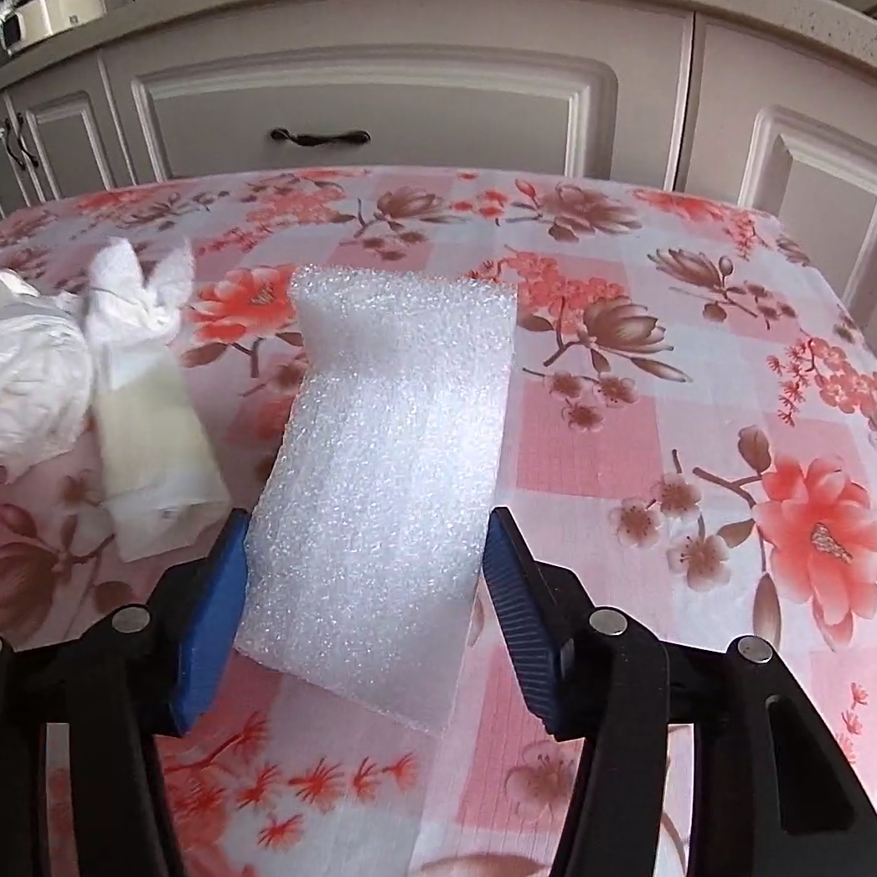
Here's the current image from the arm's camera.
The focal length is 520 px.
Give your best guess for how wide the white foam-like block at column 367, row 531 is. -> 55mm
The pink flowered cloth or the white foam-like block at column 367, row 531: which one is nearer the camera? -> The white foam-like block
